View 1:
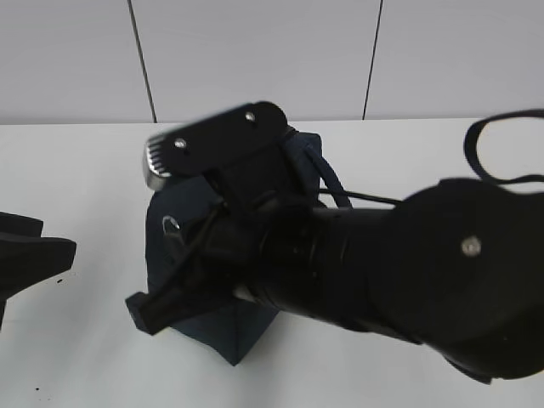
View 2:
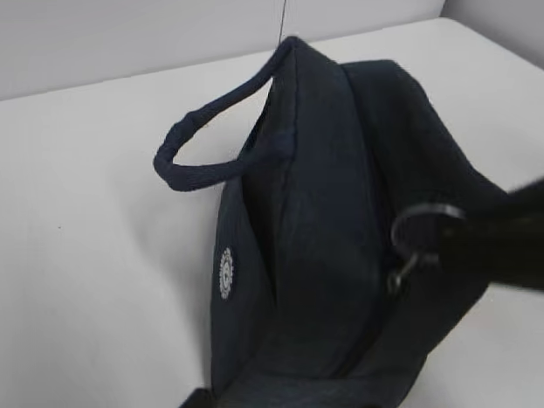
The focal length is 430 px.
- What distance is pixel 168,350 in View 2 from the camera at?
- Around 12.5 inches
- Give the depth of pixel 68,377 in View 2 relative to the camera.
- Around 12.1 inches
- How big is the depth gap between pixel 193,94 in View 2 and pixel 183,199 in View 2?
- Around 4.2 inches
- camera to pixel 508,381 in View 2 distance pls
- Around 13.0 inches
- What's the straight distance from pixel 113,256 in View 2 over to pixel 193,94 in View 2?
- Around 8.9 inches
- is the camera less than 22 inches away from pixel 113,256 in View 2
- Yes
